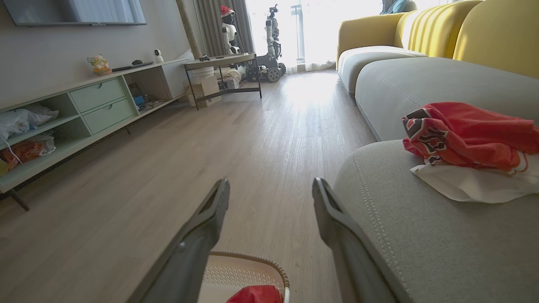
* **est. length of the pale green low cabinet at column 84, row 109:** 13.8 in
* **proximity winner the red jersey at column 463, row 136 vs the pale green low cabinet at column 84, row 109:** The red jersey
